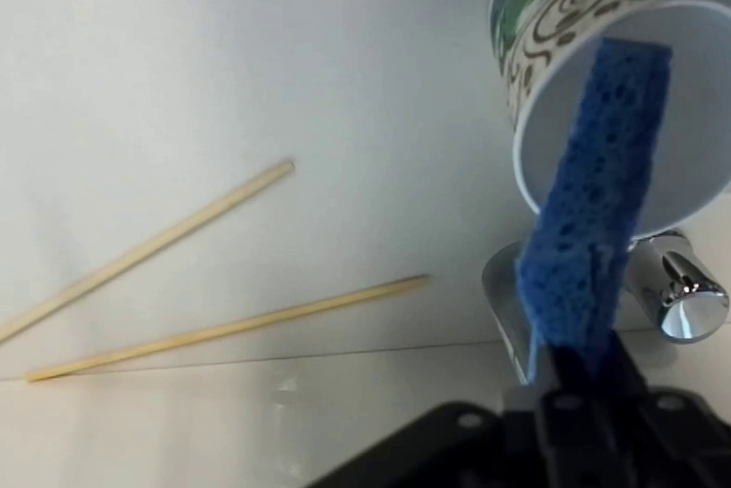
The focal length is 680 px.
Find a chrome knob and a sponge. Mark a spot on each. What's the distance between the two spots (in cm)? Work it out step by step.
Chrome knob: pixel (672, 284), depth ≈ 36.4 cm
Sponge: pixel (572, 258), depth ≈ 15.5 cm
Gap across the image ≈ 9.0 cm
Depth gap = 36.4 − 15.5 = 20.9 cm
Distance = √(gap across the image² + depth gap²) = √(9.0² + 20.9²) = 22.8 cm
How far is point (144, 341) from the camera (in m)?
0.371
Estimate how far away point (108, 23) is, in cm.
27.5
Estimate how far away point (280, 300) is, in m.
0.374
